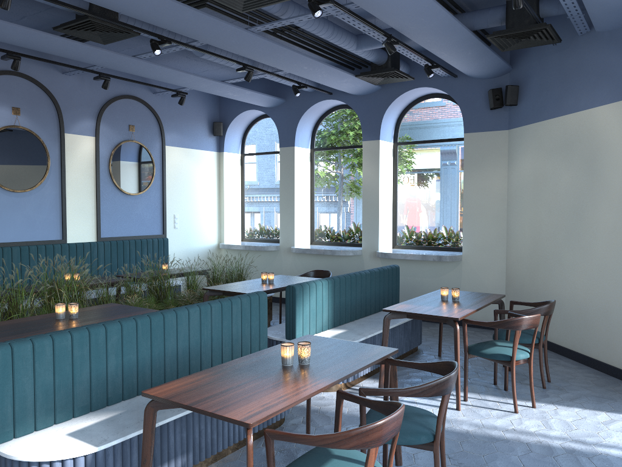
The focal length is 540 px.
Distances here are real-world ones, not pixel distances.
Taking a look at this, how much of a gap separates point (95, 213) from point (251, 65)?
10.3ft

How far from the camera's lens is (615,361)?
527 cm

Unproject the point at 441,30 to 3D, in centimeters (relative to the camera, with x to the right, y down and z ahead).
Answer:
(128, -200, 530)

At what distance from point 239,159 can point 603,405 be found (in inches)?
296

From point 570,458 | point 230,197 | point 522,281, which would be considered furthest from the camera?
point 230,197

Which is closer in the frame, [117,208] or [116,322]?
[116,322]

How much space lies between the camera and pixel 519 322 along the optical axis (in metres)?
4.28

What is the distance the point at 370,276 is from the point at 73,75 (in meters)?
5.06

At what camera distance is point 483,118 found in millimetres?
7284

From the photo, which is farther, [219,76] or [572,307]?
[219,76]

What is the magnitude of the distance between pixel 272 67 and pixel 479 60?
2907 millimetres

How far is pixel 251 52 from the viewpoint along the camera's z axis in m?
6.02

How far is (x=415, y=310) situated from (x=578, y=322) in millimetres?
2261

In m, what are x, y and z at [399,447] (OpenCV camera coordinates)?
(0.57, 1.37, 3.44)

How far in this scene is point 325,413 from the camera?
4.32m

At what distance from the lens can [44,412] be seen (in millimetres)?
2907

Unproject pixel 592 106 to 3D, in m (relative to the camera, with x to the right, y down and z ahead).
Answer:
(2.90, -1.31, 5.56)

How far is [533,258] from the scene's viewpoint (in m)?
6.60

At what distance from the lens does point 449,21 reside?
5.17 m

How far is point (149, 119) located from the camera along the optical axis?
28.4ft

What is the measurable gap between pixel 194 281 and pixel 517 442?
13.9 feet

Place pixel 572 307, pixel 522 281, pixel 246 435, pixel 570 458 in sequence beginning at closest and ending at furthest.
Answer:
1. pixel 246 435
2. pixel 570 458
3. pixel 572 307
4. pixel 522 281
